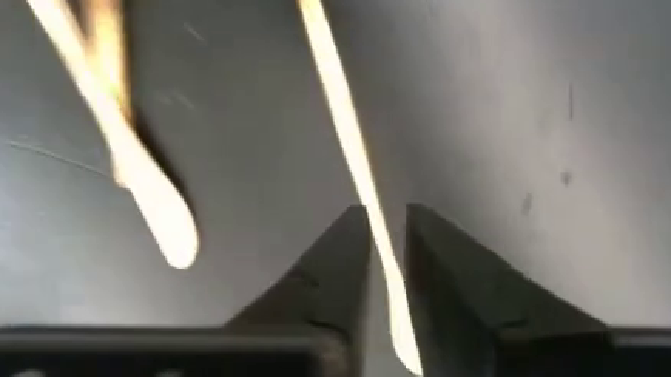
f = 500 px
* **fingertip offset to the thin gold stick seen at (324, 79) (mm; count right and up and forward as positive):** -15, +11, +89
